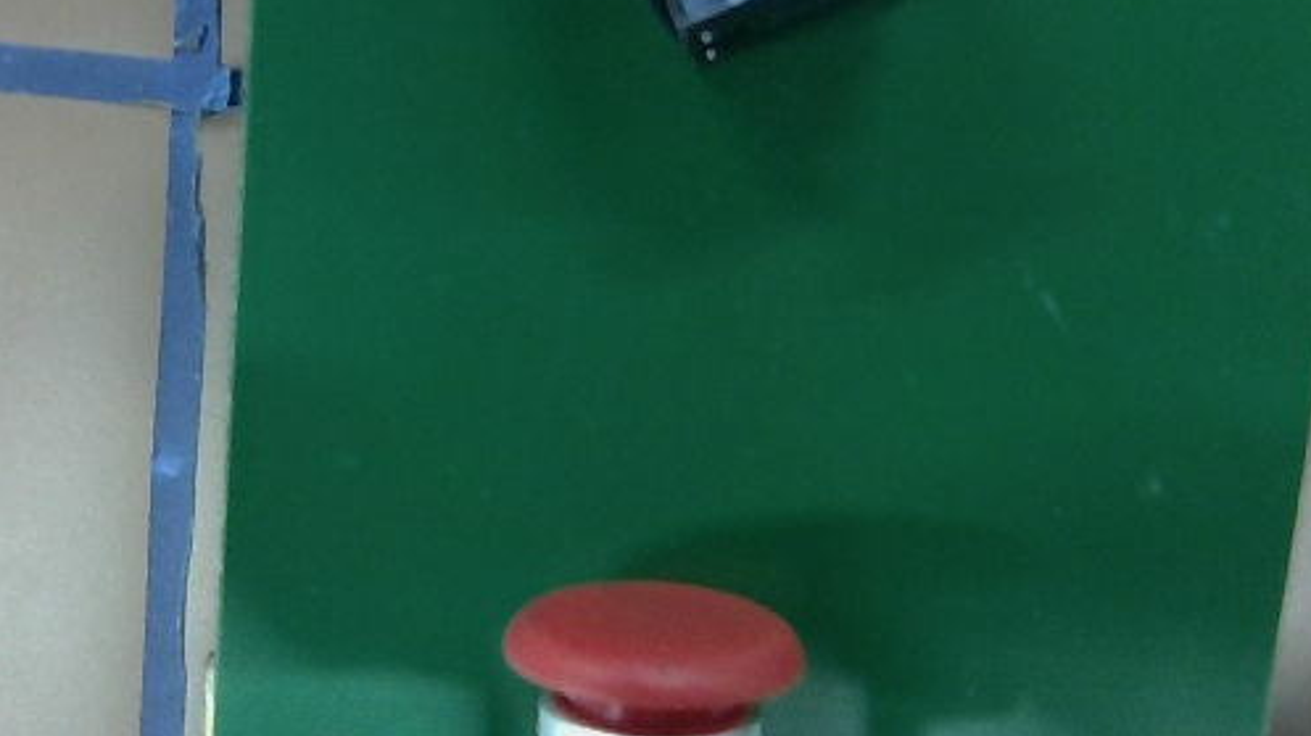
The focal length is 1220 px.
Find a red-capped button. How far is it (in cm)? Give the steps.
Pixel: (644, 658)
Edges: (507, 658), (803, 658)
Size in the image = 803 − 507 = 296 px
Real size ≈ 3.7 cm
Distance = focal length × real size ÷ size in the image = 1220 × 3.7 ÷ 296 = 15.2 cm
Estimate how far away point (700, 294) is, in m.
0.173
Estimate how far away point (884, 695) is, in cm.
17.2
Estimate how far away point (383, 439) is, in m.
0.178
